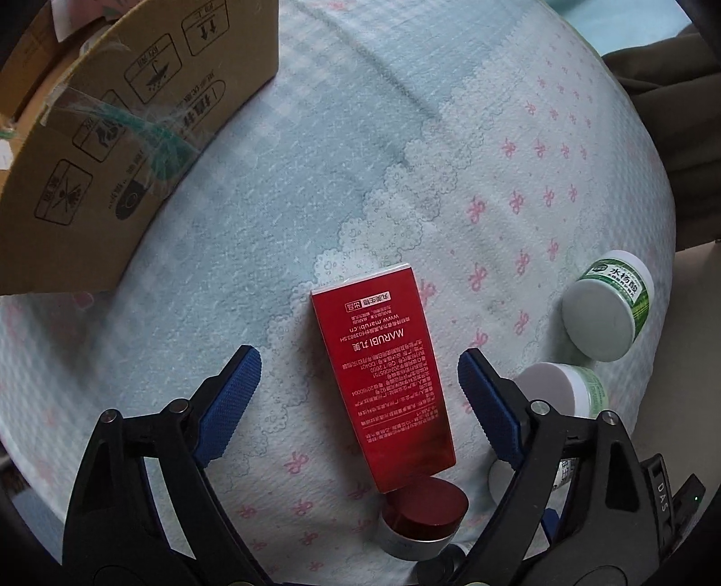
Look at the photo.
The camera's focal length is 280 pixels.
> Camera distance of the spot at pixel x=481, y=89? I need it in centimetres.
That's 17.9 cm.
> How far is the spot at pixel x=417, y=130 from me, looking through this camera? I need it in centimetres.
I'd estimate 16.9 cm.
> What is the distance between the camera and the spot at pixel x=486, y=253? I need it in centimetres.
Roughly 17.6 cm.
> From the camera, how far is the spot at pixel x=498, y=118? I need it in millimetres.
About 181 mm.
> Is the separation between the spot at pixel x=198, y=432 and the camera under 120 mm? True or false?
True.
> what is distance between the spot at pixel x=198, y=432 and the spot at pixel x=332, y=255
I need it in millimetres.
I'd say 117 mm.
